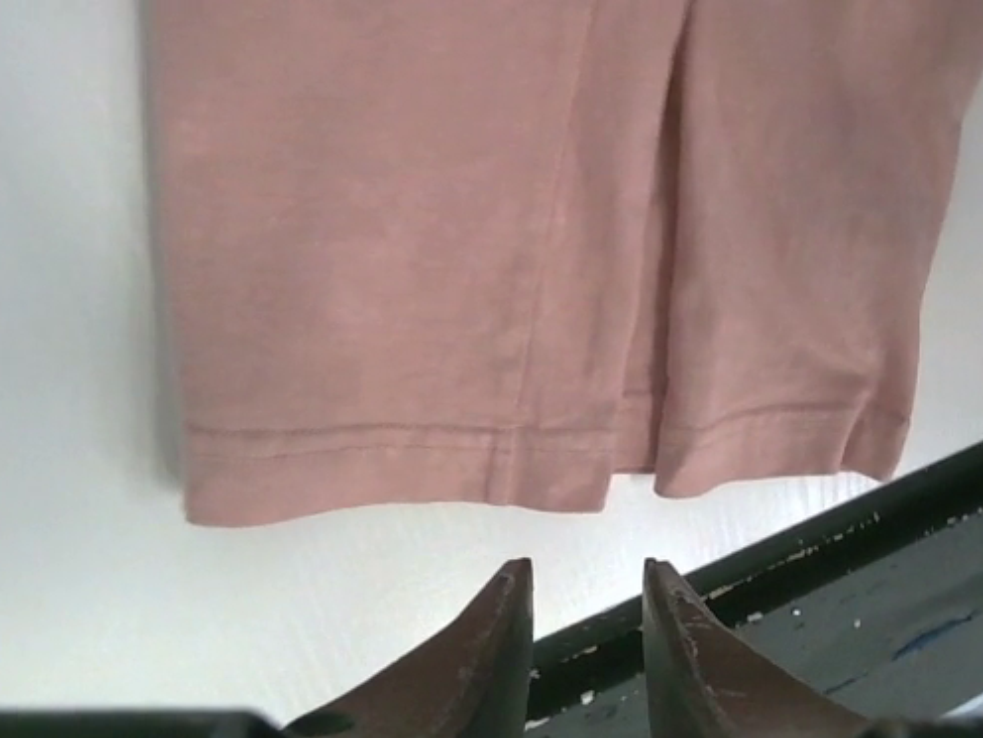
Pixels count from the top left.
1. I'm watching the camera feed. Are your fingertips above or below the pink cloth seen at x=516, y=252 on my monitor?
The fingertips appear below the pink cloth seen at x=516, y=252 in the picture.
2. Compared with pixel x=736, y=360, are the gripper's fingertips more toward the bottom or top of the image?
The gripper's fingertips are closer to the bottom edge than pixel x=736, y=360.
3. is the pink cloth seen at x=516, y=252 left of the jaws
Yes
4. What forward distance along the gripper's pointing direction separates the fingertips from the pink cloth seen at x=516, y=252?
About 104 mm along the axis.
